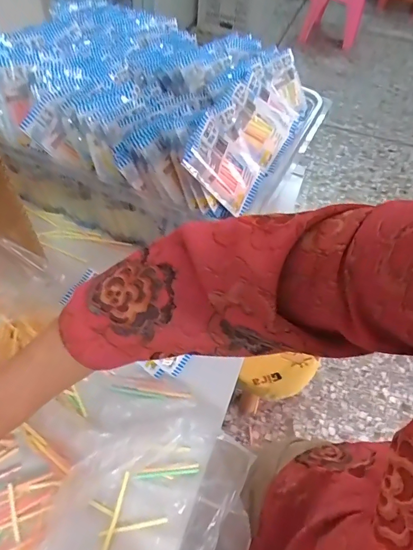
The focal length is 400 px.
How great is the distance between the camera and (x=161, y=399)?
430 millimetres

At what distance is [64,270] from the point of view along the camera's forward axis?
21.31 inches

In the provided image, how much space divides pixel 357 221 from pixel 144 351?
17.6 cm

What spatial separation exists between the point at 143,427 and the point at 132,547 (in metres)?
0.102

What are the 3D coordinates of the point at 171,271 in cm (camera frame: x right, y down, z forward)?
(-2.5, -0.2, 28.0)

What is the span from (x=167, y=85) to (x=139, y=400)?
405 millimetres

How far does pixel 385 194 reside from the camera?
1934 mm

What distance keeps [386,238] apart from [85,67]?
0.478 metres

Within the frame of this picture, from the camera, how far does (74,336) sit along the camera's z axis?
0.300 meters

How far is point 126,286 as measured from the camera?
11.45 inches

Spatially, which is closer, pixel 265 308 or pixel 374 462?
pixel 265 308

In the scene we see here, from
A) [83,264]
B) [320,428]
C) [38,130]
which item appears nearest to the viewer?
[38,130]

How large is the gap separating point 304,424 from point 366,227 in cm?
100.2

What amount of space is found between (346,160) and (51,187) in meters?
2.001

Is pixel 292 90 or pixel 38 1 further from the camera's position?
pixel 38 1

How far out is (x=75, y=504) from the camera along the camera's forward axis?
34.3 centimetres

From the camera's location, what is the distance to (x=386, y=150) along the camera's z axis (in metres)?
2.378

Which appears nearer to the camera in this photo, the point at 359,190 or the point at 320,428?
the point at 320,428

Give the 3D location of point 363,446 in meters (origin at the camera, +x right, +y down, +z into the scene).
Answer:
(0.199, 0.217, 0.499)

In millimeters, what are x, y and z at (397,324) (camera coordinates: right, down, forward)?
(105, 27, 218)

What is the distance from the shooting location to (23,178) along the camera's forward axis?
56.2 cm

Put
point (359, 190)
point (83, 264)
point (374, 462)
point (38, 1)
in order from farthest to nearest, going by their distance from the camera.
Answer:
1. point (359, 190)
2. point (38, 1)
3. point (83, 264)
4. point (374, 462)

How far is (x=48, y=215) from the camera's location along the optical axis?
1.939ft
